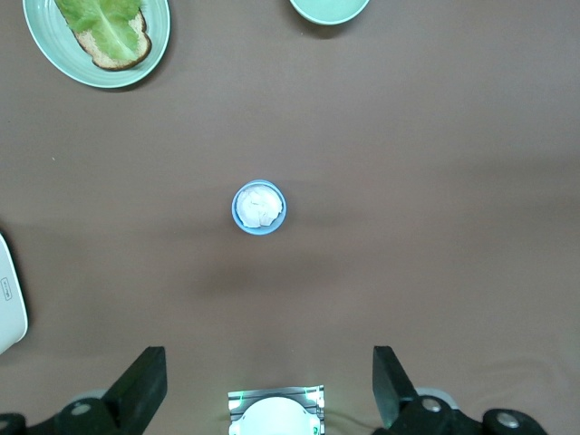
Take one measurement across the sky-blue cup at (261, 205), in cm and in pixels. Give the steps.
Actual span ≈ 8.2 cm
Edge pixels: (240, 227), (278, 189)
Span in pixels = √((278 − 240)² + (227 − 189)²) = 54 px
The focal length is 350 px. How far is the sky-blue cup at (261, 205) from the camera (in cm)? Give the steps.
Distance from the camera = focal length × actual span ÷ span in pixels = 350 × 8.2 ÷ 54 = 53.1 cm
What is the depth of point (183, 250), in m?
0.626
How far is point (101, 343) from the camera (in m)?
0.659
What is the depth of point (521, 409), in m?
0.784
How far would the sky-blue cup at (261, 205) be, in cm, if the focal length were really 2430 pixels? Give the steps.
Distance from the camera = focal length × actual span ÷ span in pixels = 2430 × 8.2 ÷ 54 = 369.0 cm
